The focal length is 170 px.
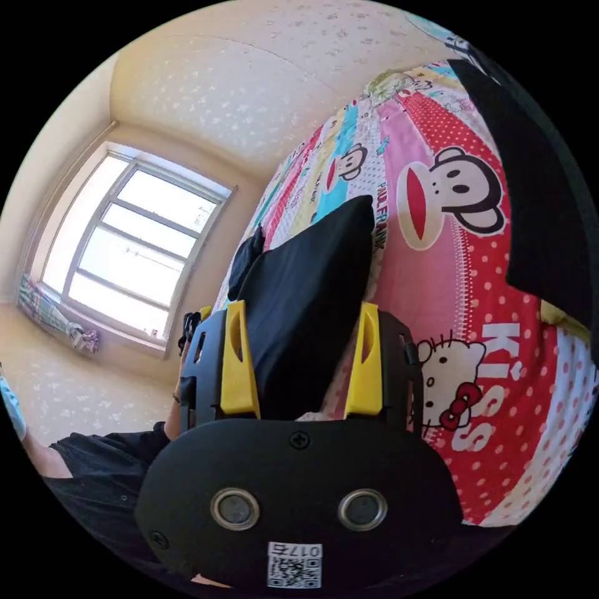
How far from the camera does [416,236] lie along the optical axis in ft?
0.556

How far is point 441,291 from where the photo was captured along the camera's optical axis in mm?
128

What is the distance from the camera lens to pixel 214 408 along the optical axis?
0.188 feet

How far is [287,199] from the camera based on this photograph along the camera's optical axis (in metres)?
0.620

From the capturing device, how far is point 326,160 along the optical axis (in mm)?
476

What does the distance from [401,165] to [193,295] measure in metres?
1.583

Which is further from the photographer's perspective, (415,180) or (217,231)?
(217,231)

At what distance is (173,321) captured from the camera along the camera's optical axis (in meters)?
1.245

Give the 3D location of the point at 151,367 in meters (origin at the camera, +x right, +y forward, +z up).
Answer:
(-1.255, 1.098, -0.524)

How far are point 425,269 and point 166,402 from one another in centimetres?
156.1

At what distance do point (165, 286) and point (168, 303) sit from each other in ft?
0.524

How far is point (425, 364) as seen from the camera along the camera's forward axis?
11.7cm

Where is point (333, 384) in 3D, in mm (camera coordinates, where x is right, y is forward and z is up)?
(39, 187, -91)

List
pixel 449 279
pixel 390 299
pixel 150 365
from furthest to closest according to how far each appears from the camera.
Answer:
1. pixel 150 365
2. pixel 390 299
3. pixel 449 279

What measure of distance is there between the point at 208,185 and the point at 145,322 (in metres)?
1.439

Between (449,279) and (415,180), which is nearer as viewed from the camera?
(449,279)

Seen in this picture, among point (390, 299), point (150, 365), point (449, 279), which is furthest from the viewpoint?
point (150, 365)

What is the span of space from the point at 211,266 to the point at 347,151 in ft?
4.482

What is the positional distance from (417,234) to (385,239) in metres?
0.049

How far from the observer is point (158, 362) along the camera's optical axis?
3.737ft

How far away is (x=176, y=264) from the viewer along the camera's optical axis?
136.1cm

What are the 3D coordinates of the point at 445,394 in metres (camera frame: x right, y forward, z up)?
(0.111, 0.095, -0.067)
